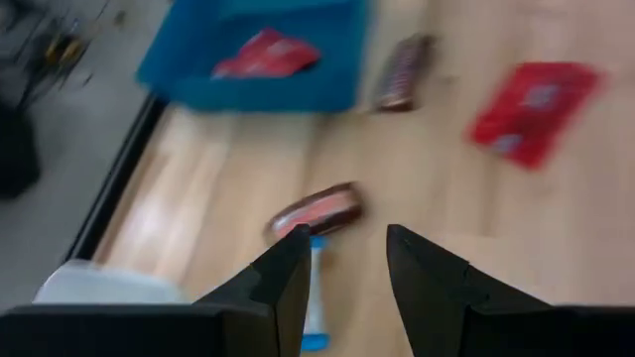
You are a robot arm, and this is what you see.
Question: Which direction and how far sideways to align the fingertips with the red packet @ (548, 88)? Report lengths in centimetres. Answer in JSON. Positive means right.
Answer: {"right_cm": 18.6}

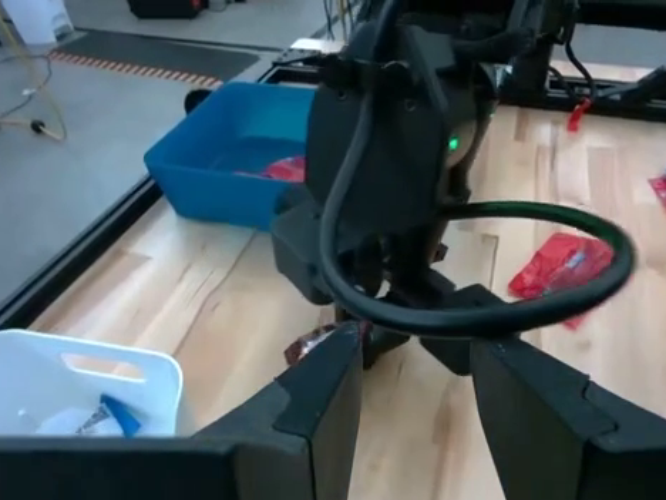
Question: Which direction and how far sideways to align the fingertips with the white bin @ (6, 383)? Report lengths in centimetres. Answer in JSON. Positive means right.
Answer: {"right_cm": -23.9}

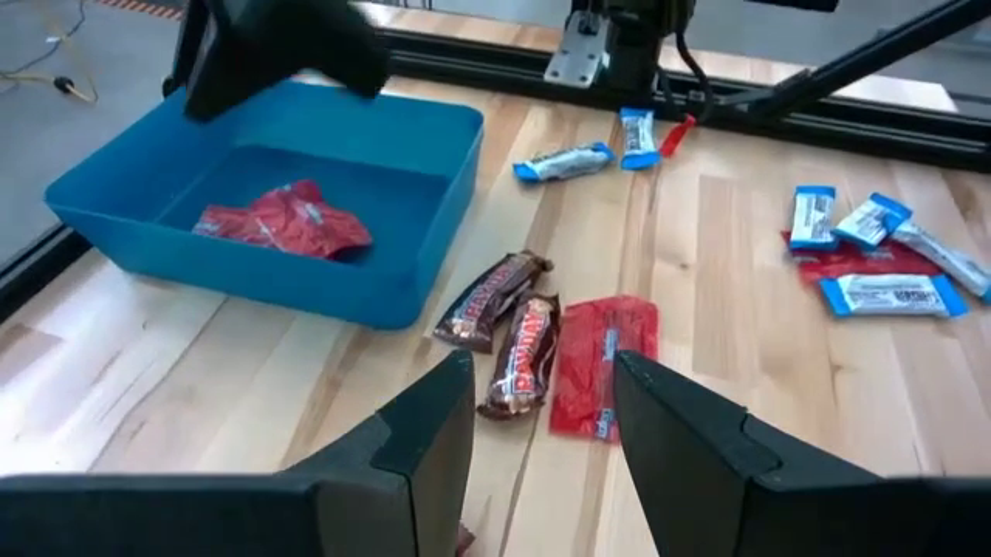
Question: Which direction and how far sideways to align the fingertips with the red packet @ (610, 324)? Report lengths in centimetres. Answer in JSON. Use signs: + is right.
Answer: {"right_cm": 6.2}

